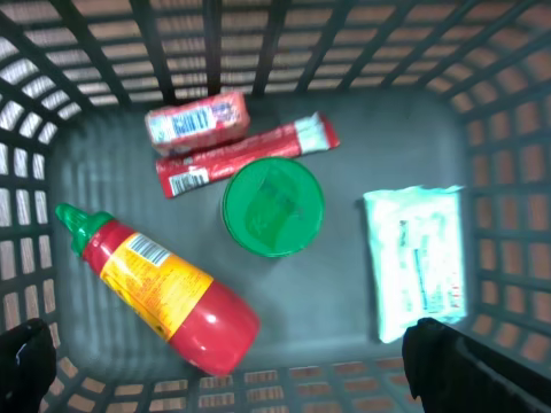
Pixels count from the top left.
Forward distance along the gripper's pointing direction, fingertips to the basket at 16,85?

167 mm forward.

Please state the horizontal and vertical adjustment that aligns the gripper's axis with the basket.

Translate 134 mm to the left and 40 mm up.

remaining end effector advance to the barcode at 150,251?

161 mm.

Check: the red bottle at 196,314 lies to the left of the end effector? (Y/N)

Y.

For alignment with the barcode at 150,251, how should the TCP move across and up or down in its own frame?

To center the barcode at 150,251 on the tool axis, the gripper moves 61 mm to the left and 78 mm down.

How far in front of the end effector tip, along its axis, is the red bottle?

Estimated 127 mm.

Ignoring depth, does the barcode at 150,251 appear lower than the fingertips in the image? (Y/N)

N.

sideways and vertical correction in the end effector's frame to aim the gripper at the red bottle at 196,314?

To line the gripper up with the red bottle at 196,314 in its own frame, it should move 26 mm to the left and 107 mm down.

